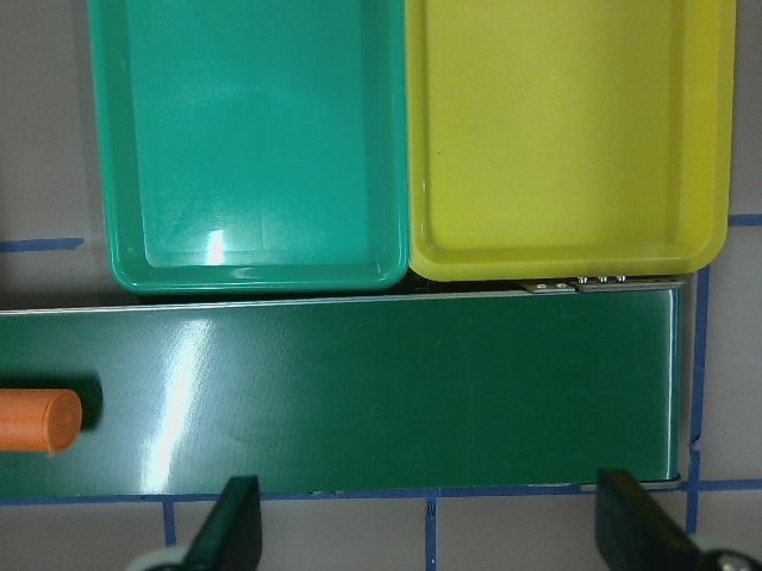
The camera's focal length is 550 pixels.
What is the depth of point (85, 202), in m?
0.48
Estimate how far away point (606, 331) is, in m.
0.42
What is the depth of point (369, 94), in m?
0.46
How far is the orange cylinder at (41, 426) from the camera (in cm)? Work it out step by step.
True size ~ 4.5 cm
Edge pixels: (41, 389), (41, 450)
Size in the image = 450 - 389 = 61 px
Distance = focal length * true size / size in the image = 550 * 4.5 / 61 = 40.6 cm
